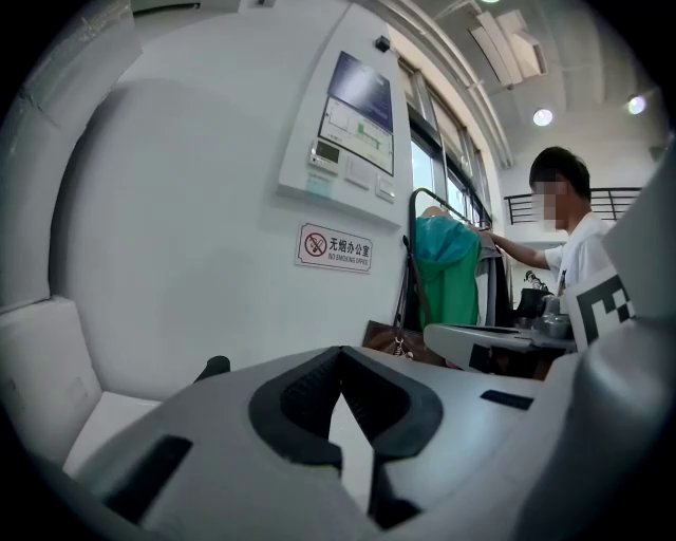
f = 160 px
Point (451, 192) appears at a camera distance of 1.680 meters.
Point (432, 170) is at a depth of 1.449 meters.
From where the picture was taken, point (360, 335) is about 0.506 meters away.
The camera's distance to point (362, 287) is greater than its distance to point (332, 193) by 0.114 meters.
The z-distance from the camera to point (413, 213) is 0.570 meters.
From point (451, 192) to point (217, 339) it is 2.496 meters.
The estimated depth of point (217, 339) from the camera is 0.301 meters.
Between point (432, 170) and point (362, 287), the distance is 1.775 meters.
